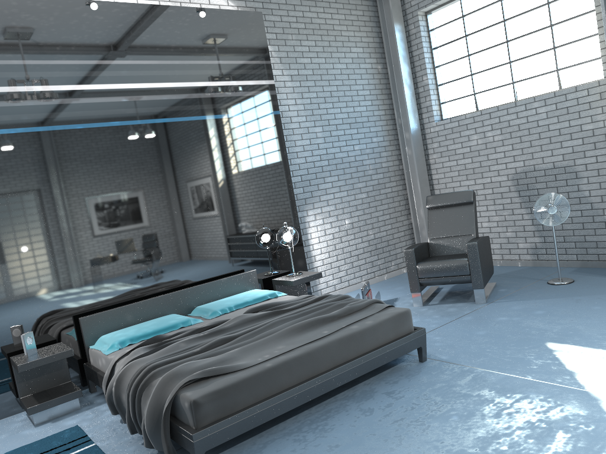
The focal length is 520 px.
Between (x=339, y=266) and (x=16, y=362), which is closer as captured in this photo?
(x=16, y=362)

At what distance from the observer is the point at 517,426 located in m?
2.80

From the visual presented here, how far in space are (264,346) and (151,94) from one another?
2.96 metres

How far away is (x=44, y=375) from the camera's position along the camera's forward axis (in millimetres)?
4367

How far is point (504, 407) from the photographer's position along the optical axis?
3.04 meters

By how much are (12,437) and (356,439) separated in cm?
264

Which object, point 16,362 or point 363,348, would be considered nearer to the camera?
point 363,348

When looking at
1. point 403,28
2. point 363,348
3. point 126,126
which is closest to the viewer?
point 363,348

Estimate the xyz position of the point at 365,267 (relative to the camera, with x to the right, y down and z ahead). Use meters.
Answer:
(0.83, 0.54, 6.99)

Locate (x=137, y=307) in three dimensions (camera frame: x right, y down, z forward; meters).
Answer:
(-1.53, 0.75, 4.87)

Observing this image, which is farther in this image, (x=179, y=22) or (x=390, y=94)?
(x=390, y=94)

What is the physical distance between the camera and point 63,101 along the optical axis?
4699mm

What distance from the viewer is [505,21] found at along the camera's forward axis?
20.8ft

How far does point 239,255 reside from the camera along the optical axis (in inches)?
224

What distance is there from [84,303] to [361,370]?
105 inches

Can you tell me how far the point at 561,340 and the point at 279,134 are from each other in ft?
11.9

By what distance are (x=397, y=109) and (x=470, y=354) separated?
4.29 metres

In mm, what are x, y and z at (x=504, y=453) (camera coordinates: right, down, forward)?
(986, 1110, 2567)

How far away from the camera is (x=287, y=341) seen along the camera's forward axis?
3580mm

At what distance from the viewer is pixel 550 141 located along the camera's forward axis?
5.98 meters

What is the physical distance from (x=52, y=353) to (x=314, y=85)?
428cm

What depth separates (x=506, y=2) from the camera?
20.6 feet

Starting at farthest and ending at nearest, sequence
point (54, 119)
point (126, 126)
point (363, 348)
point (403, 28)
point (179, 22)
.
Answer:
point (403, 28), point (179, 22), point (126, 126), point (54, 119), point (363, 348)
